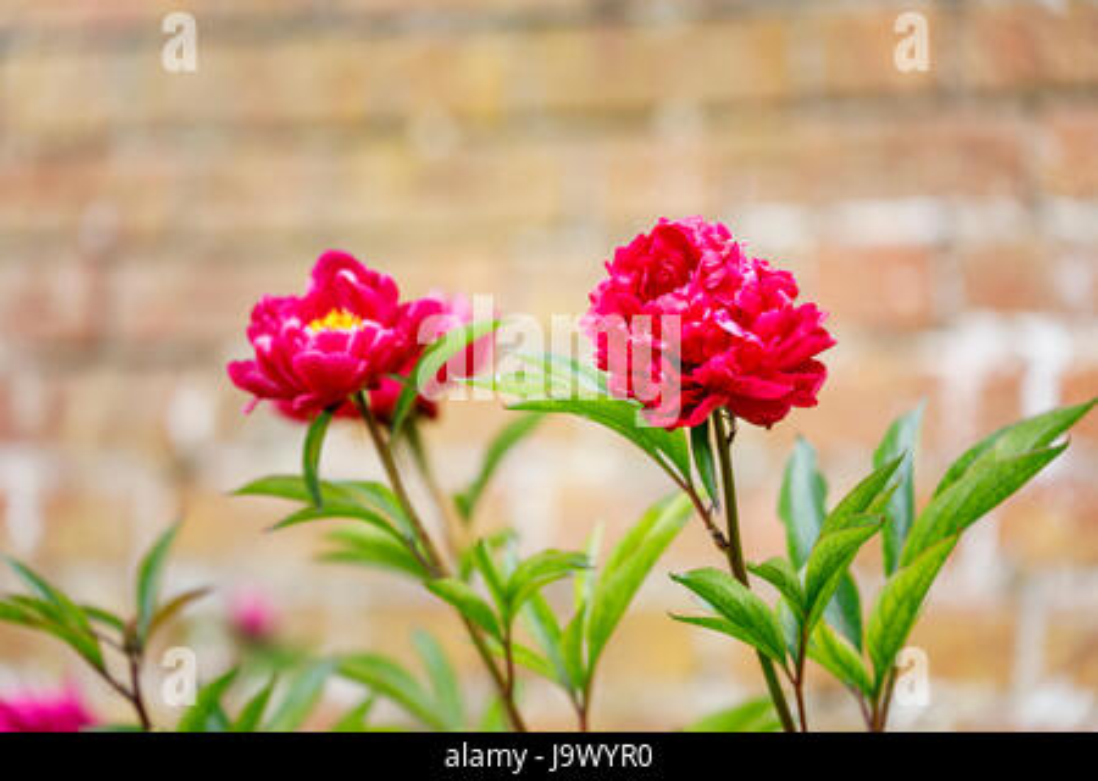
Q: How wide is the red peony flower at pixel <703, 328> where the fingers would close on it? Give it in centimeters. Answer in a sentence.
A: Edge to edge, the red peony flower at pixel <703, 328> spans 11cm.
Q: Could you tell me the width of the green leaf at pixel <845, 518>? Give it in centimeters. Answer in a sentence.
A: The physical width of the green leaf at pixel <845, 518> comes out to 4cm.
